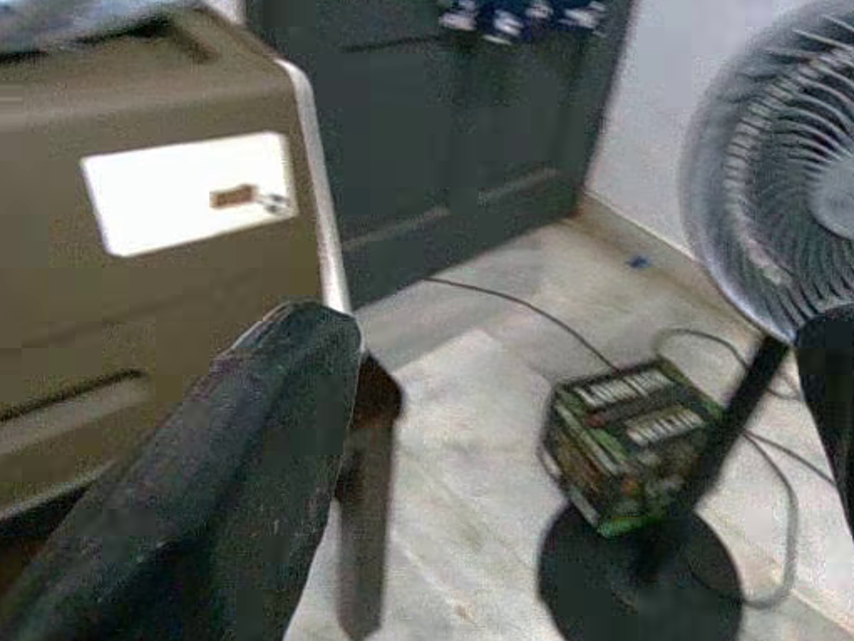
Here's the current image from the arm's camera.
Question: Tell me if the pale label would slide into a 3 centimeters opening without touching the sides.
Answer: no

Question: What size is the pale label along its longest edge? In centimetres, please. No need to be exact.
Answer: 10

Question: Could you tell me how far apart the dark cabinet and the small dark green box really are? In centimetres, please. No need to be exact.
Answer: 66

